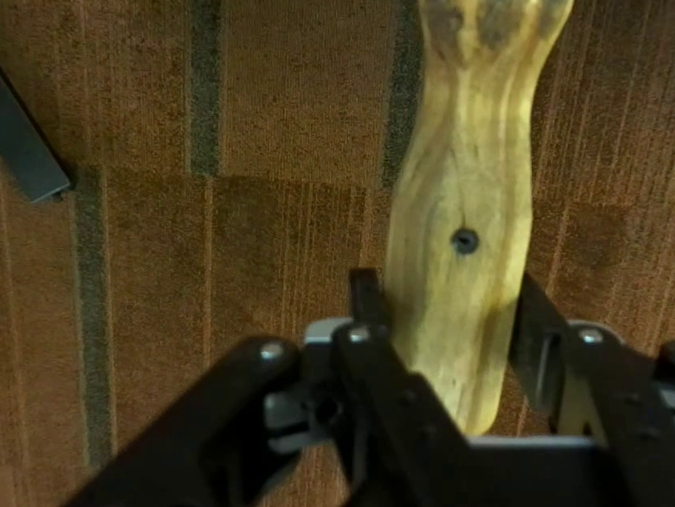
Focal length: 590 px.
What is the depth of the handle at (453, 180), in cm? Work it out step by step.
Physical size ~ 3.1 cm
Edges: (400, 171), (531, 195)
Size in the image = sqrt((531 - 400)**2 + (195 - 171)**2) = 133 px
Depth = focal length * physical size / size in the image = 590 * 3.1 / 133 = 13.8 cm
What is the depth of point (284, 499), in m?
1.229
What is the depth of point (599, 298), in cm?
109.4
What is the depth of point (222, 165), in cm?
98.7
